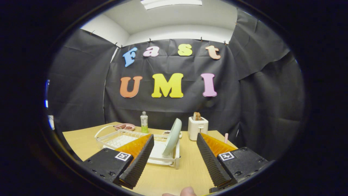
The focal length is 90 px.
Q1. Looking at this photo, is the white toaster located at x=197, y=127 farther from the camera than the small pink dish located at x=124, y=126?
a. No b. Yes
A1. a

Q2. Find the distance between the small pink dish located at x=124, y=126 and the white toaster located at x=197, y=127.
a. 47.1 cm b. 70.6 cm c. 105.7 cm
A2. b

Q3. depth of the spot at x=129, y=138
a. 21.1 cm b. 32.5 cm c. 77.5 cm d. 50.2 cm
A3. d

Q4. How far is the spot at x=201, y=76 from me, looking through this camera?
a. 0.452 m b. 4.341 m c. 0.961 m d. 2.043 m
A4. c

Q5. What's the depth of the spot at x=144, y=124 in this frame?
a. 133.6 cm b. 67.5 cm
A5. b

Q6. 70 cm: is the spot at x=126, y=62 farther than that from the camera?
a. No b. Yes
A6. b

